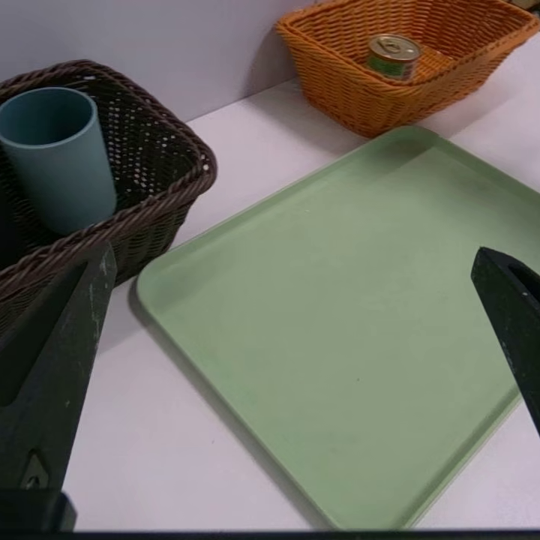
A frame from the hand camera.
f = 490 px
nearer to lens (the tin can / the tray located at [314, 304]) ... tray
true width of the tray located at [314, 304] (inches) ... 10.6
